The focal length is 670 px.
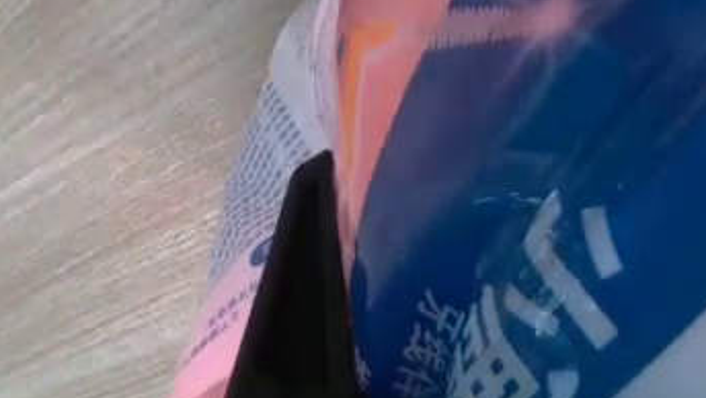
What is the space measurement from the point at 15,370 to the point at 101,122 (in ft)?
0.482

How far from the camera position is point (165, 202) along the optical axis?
25.2 cm

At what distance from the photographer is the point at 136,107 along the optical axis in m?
0.243

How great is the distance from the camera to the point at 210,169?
0.790ft

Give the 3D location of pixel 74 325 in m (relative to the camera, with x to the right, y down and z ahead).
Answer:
(-0.124, 0.057, 0.289)

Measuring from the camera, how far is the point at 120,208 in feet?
0.854

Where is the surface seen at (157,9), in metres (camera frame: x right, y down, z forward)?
(-0.067, -0.065, 0.228)

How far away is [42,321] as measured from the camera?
29.6cm

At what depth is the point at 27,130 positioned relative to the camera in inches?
10.41

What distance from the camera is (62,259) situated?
280 millimetres

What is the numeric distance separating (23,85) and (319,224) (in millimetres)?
209

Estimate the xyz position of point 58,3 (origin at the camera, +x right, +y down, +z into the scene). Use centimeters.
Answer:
(-10.8, -7.2, 24.0)

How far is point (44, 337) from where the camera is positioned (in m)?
0.299

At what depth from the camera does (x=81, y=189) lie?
0.264 meters
